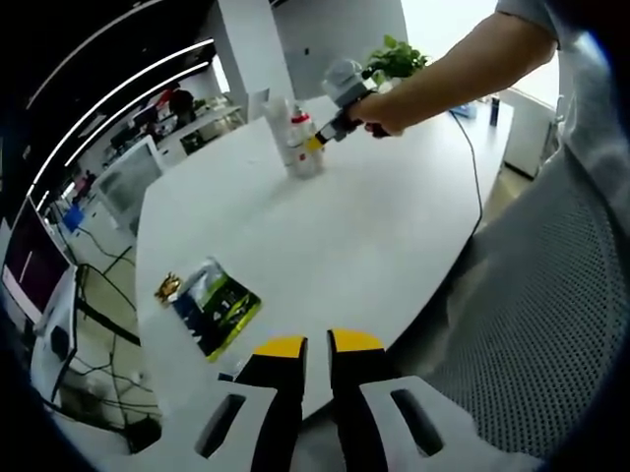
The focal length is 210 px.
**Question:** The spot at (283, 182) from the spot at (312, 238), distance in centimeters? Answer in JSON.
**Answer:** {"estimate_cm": 19.4}

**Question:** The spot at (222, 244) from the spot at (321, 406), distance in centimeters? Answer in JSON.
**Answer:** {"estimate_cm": 30.9}

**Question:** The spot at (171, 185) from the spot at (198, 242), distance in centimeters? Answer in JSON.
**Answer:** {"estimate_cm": 49.4}

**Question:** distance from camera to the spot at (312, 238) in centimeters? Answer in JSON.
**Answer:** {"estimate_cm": 32.3}

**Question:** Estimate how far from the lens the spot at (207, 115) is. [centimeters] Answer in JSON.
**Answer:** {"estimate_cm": 249.0}

